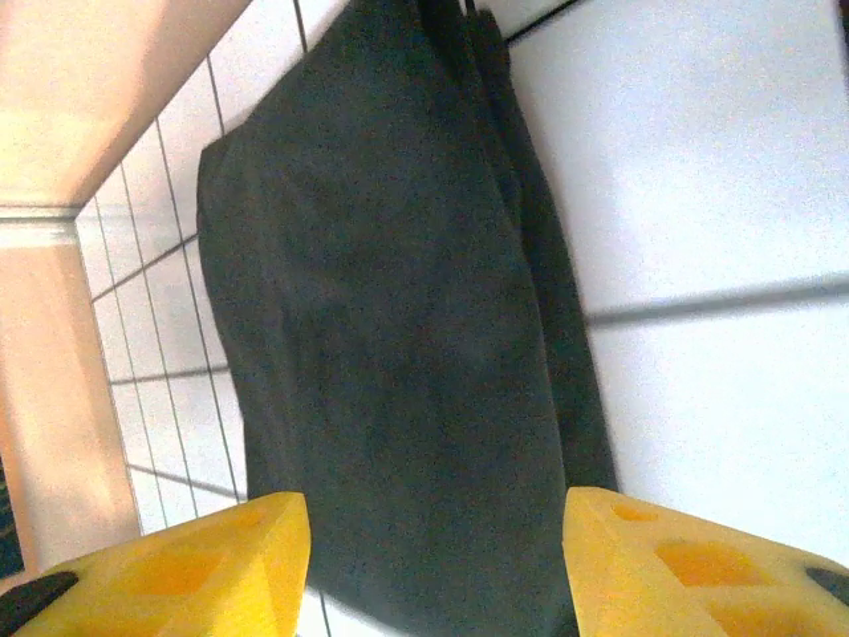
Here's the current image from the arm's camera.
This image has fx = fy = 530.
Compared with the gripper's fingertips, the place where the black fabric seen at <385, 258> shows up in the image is higher.
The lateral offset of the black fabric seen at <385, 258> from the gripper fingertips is 16 mm to the left.
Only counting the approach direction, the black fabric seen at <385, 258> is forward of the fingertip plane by 104 mm.
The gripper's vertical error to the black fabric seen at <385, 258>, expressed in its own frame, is 12 mm up.
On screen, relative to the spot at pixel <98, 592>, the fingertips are higher.
